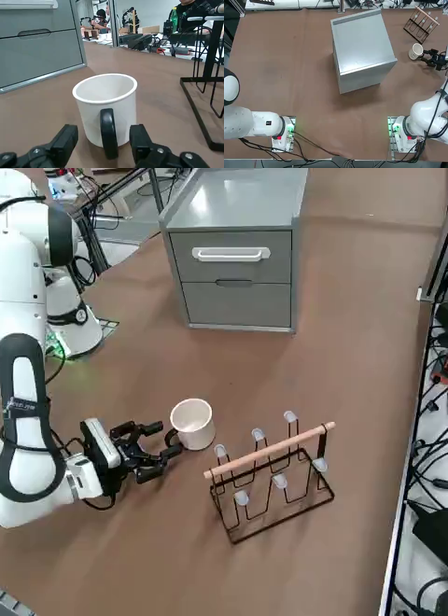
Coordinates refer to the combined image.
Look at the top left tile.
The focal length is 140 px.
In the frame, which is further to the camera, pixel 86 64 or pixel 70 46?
pixel 86 64

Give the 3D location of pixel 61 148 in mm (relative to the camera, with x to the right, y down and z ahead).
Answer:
(-39, 48, 102)

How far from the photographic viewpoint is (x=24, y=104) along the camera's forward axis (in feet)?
1.17

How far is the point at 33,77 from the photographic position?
49.8 cm

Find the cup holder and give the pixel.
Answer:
[206,80]

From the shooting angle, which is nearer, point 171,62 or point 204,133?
point 204,133

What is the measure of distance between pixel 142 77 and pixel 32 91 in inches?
13.91

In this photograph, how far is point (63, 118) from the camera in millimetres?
283

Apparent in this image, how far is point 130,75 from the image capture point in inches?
18.31

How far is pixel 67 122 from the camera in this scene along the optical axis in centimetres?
27.1

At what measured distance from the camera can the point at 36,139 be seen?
236mm

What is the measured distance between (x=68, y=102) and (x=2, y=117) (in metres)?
0.15

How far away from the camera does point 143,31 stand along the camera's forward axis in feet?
4.92

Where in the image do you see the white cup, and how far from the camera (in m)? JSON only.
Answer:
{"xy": [107, 105], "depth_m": 0.164}

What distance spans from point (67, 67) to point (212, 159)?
0.55 meters

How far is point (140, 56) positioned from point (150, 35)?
0.34m

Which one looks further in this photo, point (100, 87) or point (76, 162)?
point (100, 87)

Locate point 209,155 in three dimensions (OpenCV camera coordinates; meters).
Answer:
(0.126, 0.092, 0.176)

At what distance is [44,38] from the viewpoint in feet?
1.61
